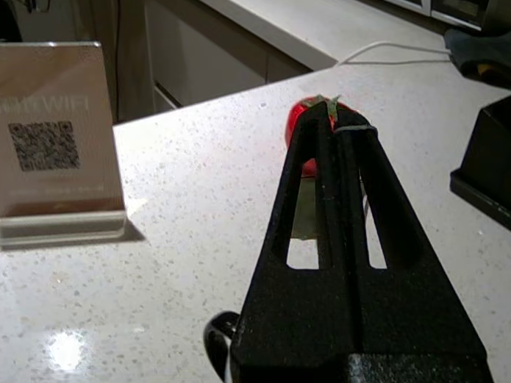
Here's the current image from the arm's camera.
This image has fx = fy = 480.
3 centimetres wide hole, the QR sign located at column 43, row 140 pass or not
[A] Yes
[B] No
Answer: B
